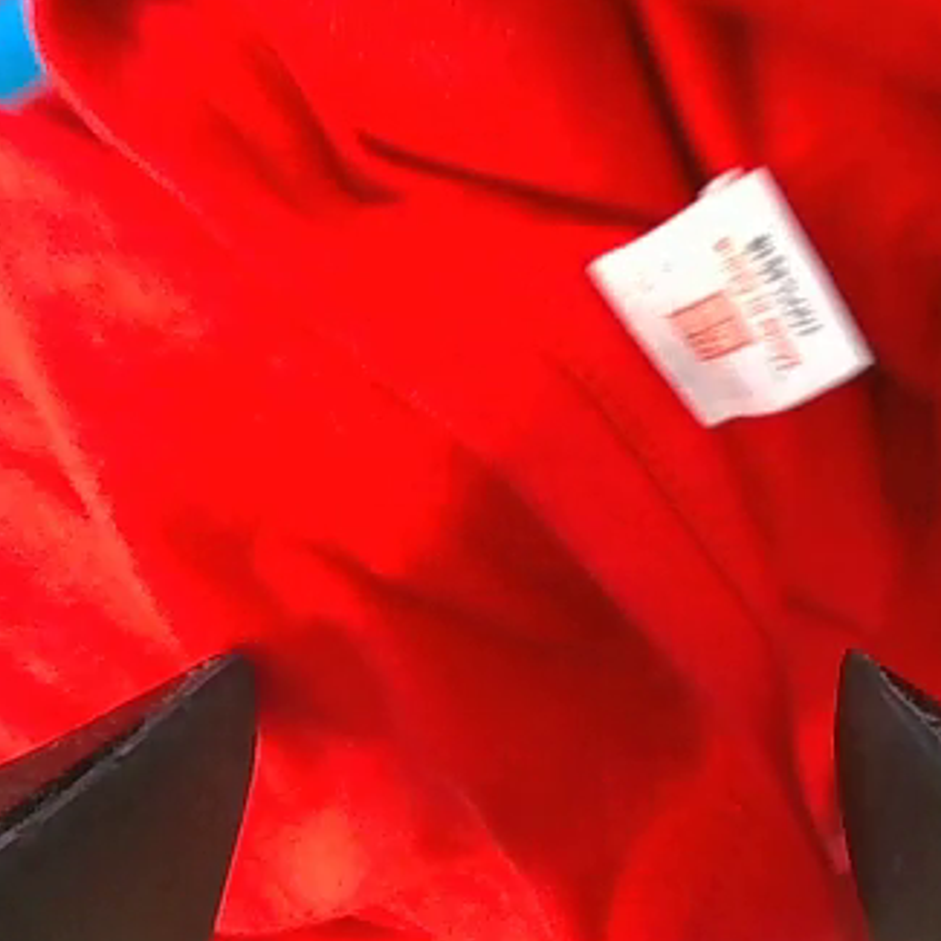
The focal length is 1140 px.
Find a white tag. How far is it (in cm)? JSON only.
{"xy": [725, 296], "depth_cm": 12.8}
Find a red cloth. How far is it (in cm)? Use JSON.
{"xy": [18, 427], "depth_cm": 14.9}
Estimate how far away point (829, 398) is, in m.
0.156
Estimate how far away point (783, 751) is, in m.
0.163
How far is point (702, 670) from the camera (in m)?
0.152
